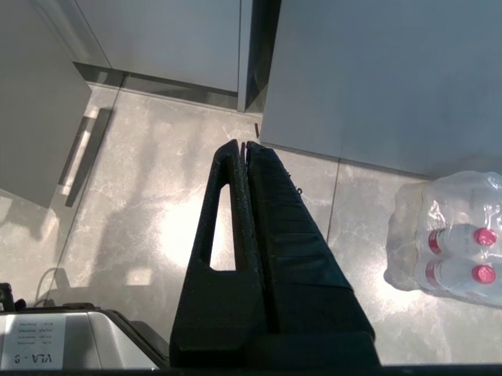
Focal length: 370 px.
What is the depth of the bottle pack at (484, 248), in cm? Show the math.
Physical span ≈ 23.7 cm
Endpoints: (484, 173), (484, 305)
Span in the image = 305 - 173 = 132 px
Depth = focal length · physical span / span in the image = 370 · 23.7 / 132 = 66.4 cm
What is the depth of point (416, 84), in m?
0.532
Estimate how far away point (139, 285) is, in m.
0.825
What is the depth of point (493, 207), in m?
0.657
